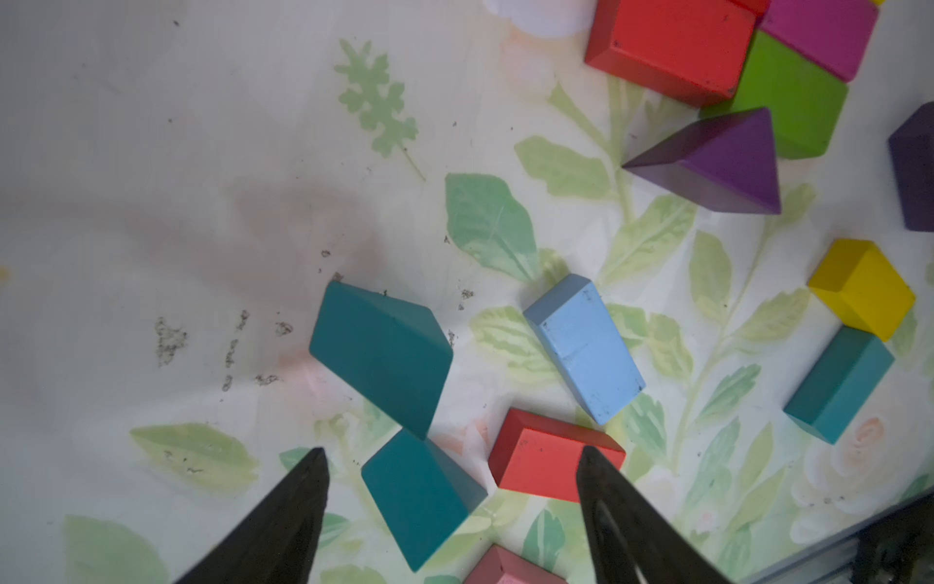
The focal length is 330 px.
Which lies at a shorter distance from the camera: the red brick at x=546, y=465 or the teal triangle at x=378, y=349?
Going with the teal triangle.
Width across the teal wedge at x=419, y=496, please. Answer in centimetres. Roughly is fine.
Something like 4 centimetres.
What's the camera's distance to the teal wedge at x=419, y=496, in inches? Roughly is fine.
Approximately 5 inches.
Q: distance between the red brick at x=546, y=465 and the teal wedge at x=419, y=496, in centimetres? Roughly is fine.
That's roughly 6 centimetres.
